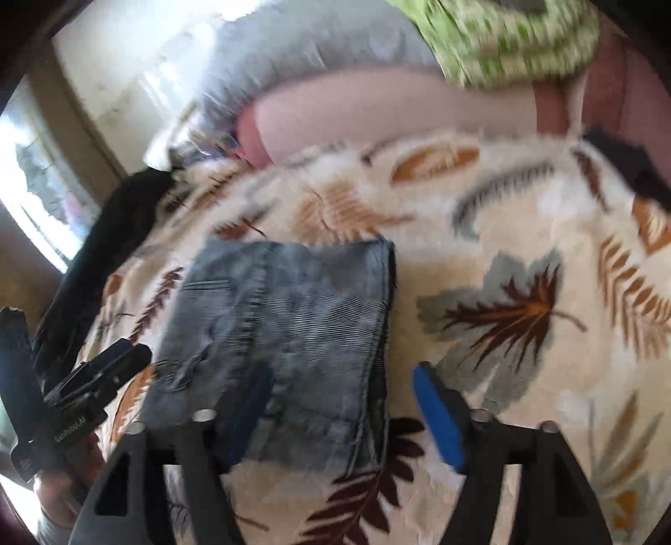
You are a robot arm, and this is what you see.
The surface at (498, 99) appears at a camera distance of 32 cm.
The surface at (273, 148) has a depth from the camera of 52 cm.
Seen from the camera, the surface at (329, 113) lies at a depth of 44 cm.
